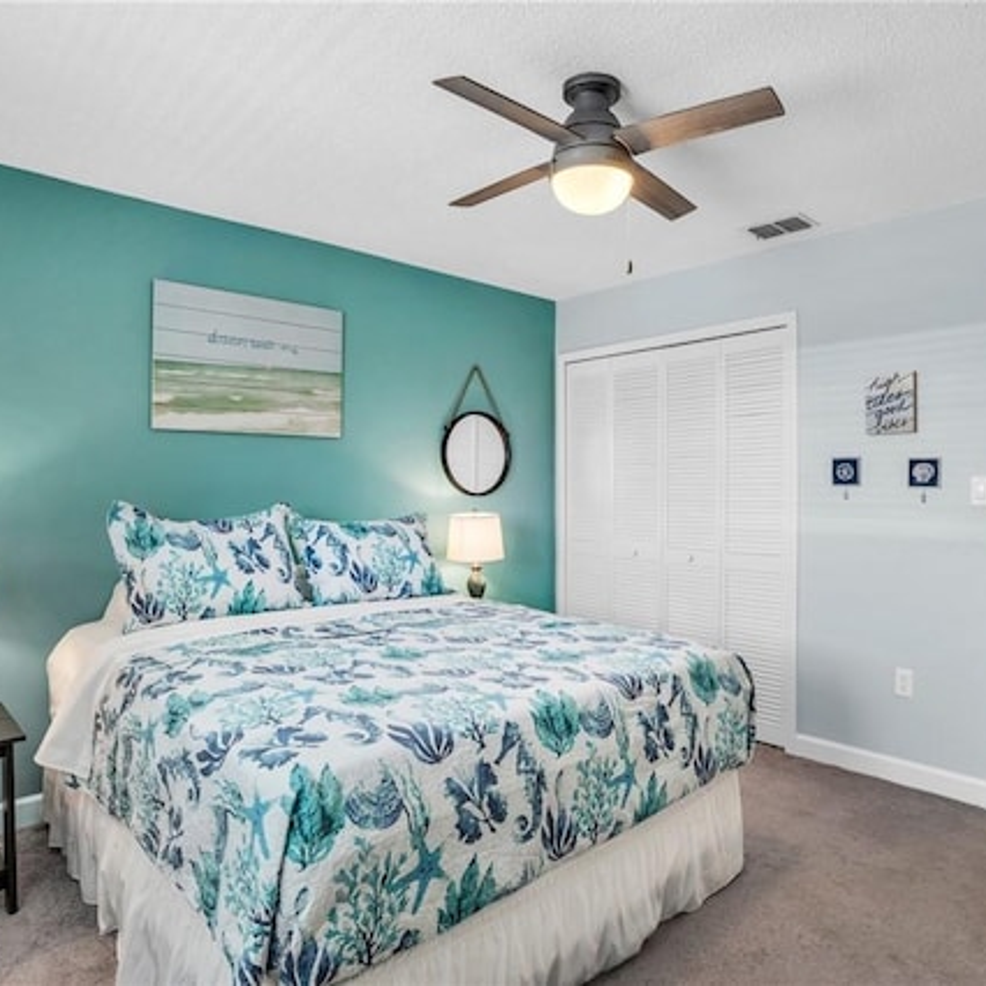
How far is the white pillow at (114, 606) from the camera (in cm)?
283.6
